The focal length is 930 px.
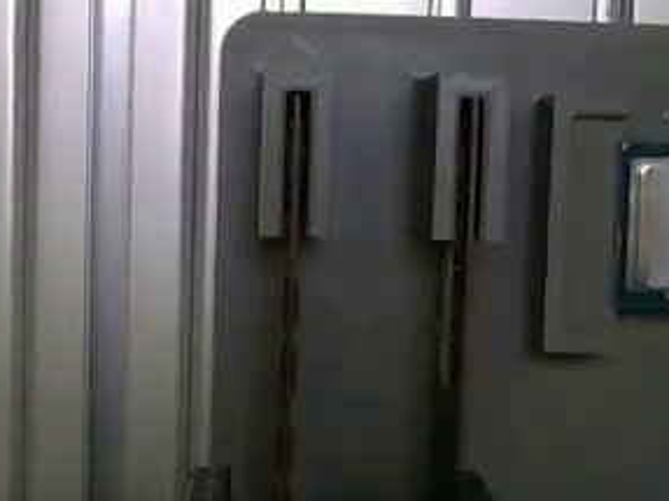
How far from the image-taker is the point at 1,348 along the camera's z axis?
0.213 metres

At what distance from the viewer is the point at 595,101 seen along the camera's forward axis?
8.10 inches

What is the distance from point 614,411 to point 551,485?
0.075 ft

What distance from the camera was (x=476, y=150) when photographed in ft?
0.650

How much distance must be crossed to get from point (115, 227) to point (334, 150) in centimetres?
5.4

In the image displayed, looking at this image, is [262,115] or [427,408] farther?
[427,408]

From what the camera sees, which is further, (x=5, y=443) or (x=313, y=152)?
(x=5, y=443)

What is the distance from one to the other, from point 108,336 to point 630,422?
0.408ft

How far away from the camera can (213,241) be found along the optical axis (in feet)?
0.702

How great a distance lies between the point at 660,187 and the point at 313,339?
0.274 ft

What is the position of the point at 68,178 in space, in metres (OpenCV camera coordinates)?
(-0.062, -0.017, 0.210)

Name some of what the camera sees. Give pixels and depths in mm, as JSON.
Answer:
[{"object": "ram", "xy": [287, 341], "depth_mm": 210}]

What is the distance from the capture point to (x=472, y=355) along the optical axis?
8.53 inches

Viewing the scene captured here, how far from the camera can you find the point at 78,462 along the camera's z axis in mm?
217

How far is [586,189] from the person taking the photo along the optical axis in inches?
8.11

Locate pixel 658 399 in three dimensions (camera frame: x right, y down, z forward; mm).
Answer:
(76, 35, 223)

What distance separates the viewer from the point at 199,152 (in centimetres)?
21.3
